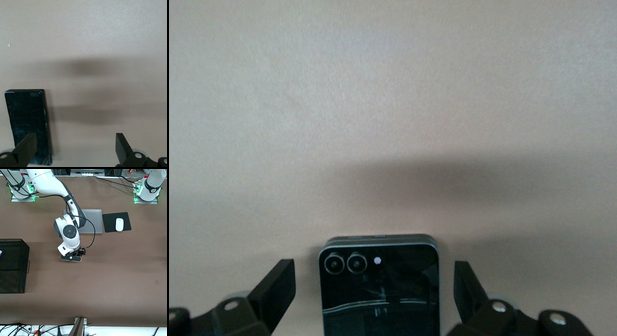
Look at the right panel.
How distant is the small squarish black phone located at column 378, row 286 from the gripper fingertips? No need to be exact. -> 1 cm
